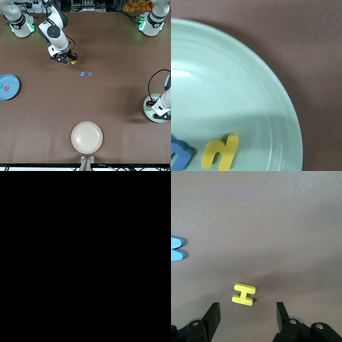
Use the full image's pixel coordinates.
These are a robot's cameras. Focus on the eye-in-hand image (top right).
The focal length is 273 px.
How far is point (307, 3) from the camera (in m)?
0.197
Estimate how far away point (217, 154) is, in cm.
22.3
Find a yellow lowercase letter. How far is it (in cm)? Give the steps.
Location: (221, 151)
Edges: (206, 147), (234, 155)
Apparent span = √((234 − 206)² + (155 − 147)²) = 29 px
True span ≈ 2.3 cm
Distance from the camera = focal length × true span / apparent span = 273 × 2.3 / 29 = 21.7 cm
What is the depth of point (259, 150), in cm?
21.6
